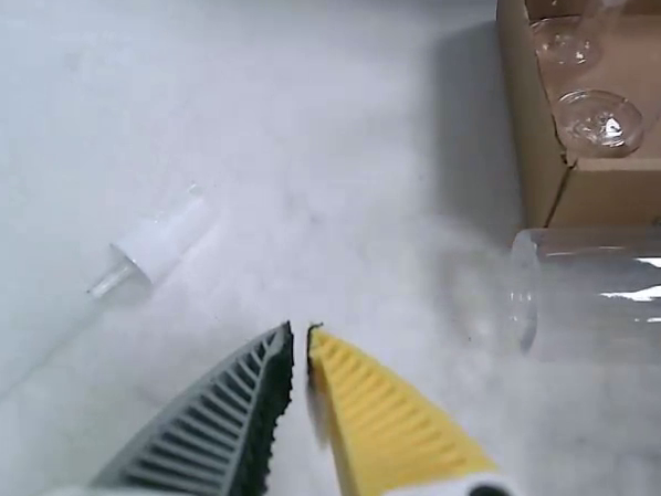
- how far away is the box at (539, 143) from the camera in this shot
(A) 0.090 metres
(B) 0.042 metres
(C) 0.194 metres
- (C)
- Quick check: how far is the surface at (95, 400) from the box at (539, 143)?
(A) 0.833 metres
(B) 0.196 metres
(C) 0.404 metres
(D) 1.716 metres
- (B)
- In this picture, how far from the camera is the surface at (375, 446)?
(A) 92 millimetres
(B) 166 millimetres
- (A)
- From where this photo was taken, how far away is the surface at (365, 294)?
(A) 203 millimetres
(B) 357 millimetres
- (A)
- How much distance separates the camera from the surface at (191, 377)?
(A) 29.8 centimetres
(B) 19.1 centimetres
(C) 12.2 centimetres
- (B)
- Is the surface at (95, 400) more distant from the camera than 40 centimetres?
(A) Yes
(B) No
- (B)
